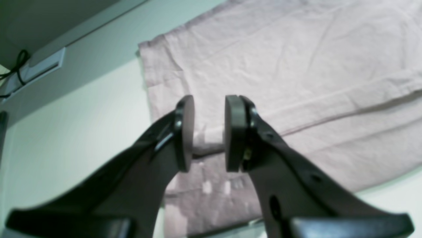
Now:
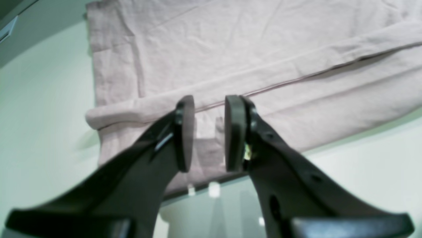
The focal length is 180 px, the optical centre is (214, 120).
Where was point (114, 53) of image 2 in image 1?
[166, 87]
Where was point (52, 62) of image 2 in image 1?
[111, 96]
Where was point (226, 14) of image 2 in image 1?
[270, 46]
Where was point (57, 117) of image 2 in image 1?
[120, 147]
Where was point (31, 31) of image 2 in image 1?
[90, 68]
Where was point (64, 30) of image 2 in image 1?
[119, 67]
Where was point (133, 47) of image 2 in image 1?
[183, 81]
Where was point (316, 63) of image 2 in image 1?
[372, 95]
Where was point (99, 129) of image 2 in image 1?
hidden
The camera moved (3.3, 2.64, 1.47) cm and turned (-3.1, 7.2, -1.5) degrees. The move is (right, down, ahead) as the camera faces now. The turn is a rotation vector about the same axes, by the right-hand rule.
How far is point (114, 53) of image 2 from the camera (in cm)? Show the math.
In image 1: (166, 87)
Lens distortion: small
Without the rotation = (166, 87) rotated by (3.1, -7.2, 1.5) degrees = (141, 74)
Disparity in x = 141 - 114 = 27 px
Pixels from centre = 141 - 214 = -73 px
Depth = (focal length × move right - pixels from centre × move ahead) / disparity = (180 × 3.3 - (-73) × 1.47) / 27 = (594 - (-107.31)) / 27 = 701.31 / 27 = 26.0 cm
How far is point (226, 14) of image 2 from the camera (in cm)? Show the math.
In image 1: (270, 46)
Lens distortion: small
Without the rotation = (270, 46) rotated by (3.1, -7.2, 1.5) degrees = (249, 38)
Disparity in y = 38 - 14 = 24 px
Pixels from centre = 38 - 120 = -82 px
Depth = (focal length × move down - pixels from centre × move ahead) / disparity = (180 × 2.64 - (-82) × 1.47) / 24 = (475.2 - (-120.54)) / 24 = 595.74 / 24 = 24.8 cm
